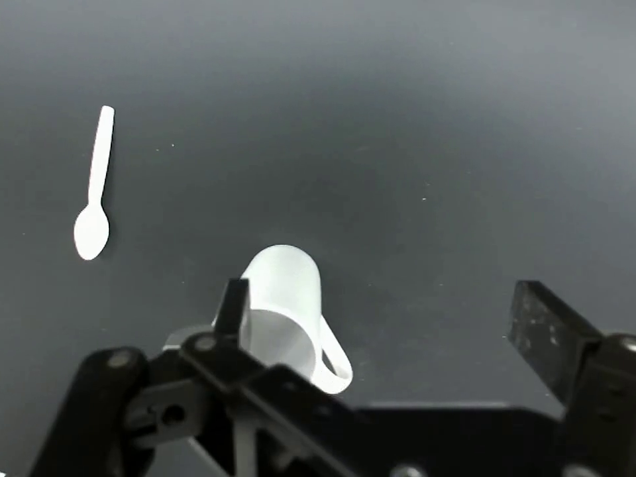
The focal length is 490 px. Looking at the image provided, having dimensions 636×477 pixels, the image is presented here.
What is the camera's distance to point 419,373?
50.4 cm

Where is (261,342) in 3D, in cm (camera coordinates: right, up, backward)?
(-3.9, -7.1, -33.2)

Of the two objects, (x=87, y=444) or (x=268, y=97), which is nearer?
(x=87, y=444)

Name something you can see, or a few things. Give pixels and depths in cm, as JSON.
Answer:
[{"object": "mug", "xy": [289, 281], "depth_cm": 37.9}]

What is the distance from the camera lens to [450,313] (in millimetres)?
476

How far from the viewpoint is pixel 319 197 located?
441 millimetres

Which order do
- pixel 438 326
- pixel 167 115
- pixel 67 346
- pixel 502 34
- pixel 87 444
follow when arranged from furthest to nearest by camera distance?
pixel 67 346 > pixel 438 326 > pixel 167 115 > pixel 502 34 > pixel 87 444

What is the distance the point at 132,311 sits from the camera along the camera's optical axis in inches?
19.59

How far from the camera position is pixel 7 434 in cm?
57.4

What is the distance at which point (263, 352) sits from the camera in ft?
1.095

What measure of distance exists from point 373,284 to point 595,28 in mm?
272

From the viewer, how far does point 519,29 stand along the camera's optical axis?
0.383 metres

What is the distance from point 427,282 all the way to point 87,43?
0.368 m

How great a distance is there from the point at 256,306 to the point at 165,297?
0.638 ft

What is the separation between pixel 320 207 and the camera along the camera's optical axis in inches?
17.47

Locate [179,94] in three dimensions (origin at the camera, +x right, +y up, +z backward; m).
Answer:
(-0.120, 0.124, -0.414)

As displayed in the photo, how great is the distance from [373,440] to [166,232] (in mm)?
417

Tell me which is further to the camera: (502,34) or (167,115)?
(167,115)
